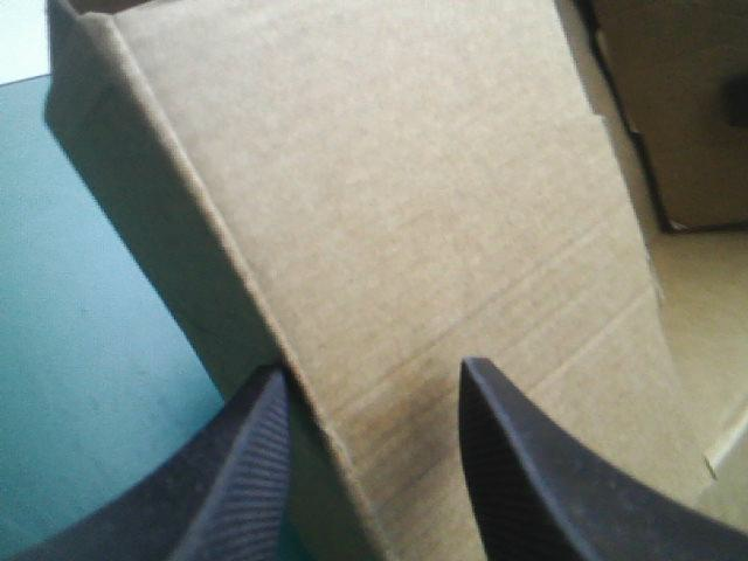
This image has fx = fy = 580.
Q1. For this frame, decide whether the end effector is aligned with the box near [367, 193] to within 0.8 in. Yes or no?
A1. no

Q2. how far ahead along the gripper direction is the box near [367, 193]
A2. approximately 2.2 cm

